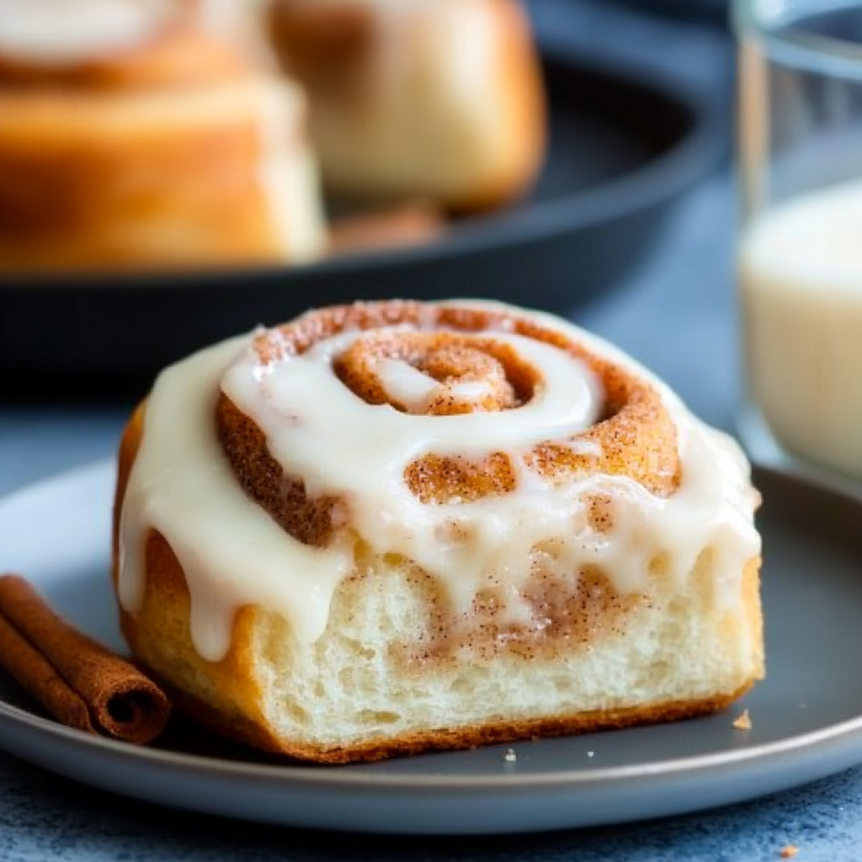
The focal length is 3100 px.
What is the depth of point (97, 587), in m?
0.475
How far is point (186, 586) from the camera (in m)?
0.425
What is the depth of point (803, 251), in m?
0.582
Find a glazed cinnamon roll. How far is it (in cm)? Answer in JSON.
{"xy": [429, 534], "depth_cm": 41.9}
